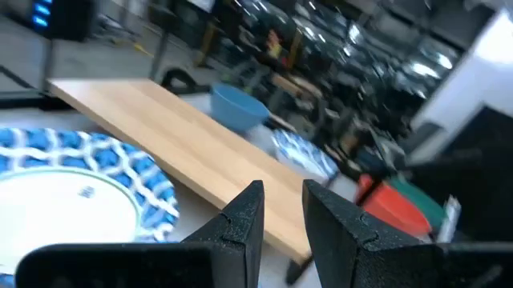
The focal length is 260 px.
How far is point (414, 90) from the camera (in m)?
3.134
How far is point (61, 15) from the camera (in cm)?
268.2
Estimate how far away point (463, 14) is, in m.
2.827
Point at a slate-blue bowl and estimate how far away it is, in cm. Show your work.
Position in the image: (239, 111)
Opposite edges: (211, 96), (260, 123)
Apparent size = √((260 − 211)² + (123 − 96)²) = 56 px
True size ≈ 13.0 cm
Distance from the camera = focal length × true size / apparent size = 260 × 13.0 / 56 = 60.4 cm
